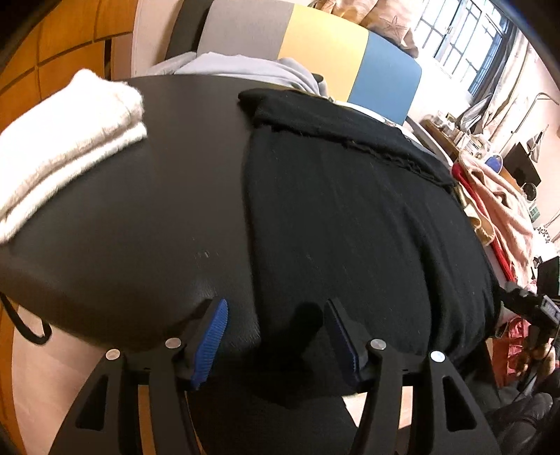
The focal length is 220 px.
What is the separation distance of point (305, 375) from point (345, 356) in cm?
5.0

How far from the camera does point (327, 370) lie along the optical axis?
0.380ft

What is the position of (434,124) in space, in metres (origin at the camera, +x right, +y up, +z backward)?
(1.150, 0.847, -1.061)

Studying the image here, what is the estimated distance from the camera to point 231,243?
0.154m

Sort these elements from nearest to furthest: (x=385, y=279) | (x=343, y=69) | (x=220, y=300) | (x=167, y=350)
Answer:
(x=167, y=350), (x=220, y=300), (x=385, y=279), (x=343, y=69)

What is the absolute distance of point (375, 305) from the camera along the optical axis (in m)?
0.147

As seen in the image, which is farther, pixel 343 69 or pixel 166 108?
pixel 343 69

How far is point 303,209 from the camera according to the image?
0.598 feet

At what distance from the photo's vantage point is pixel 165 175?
0.578ft

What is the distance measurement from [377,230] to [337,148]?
13.3 cm

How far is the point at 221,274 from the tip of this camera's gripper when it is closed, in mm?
39

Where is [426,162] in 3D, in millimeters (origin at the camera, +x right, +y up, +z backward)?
(277, 144, -304)

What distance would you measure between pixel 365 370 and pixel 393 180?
0.268 meters

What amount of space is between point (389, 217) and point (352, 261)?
8.7 cm

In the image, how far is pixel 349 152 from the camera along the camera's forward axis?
26.2 centimetres

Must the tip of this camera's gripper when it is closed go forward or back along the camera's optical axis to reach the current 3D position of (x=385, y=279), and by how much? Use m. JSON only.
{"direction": "forward", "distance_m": 0.032}

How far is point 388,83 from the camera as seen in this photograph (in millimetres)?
785

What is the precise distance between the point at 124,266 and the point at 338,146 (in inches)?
10.97

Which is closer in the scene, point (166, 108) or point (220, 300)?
point (220, 300)

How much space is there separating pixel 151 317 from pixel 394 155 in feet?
1.232

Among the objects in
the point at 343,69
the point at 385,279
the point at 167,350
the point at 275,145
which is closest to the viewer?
the point at 167,350

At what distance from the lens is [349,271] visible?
0.158 metres

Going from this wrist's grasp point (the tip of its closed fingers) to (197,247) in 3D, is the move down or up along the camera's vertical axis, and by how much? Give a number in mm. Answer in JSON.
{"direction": "up", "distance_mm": 30}

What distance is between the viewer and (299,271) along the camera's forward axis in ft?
0.486

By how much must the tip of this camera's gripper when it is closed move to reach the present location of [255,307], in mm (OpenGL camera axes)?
(-13, -8, -1)

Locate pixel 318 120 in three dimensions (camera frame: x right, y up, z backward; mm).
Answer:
(60, 168, -262)

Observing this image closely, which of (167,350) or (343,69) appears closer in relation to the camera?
(167,350)
